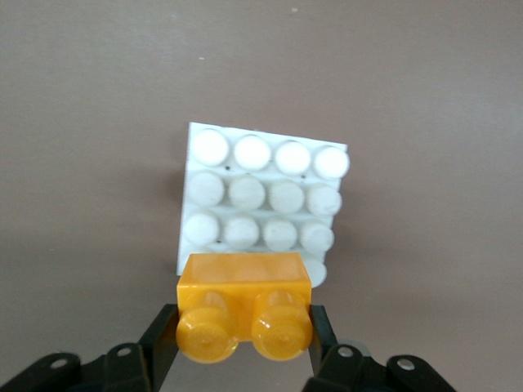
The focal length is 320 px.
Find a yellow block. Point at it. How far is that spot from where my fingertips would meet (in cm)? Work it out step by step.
Where the fingertips would meet: at (244, 319), depth ≈ 16.4 cm
Yellow block: at (237, 297), depth ≈ 14.7 cm
Forward = object depth − fingertip depth = 14.7 − 16.4 = -1.7 cm
Right of the fingertips ≈ -0.2 cm
Down from the fingertips ≈ -1.7 cm
Total distance = √(forward² + right² + down²) = √((-1.7)² + (-0.2)² + (-1.7)²) = 2.4 cm
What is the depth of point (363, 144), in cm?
26.8
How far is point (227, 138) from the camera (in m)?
0.241
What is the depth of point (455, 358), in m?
0.352
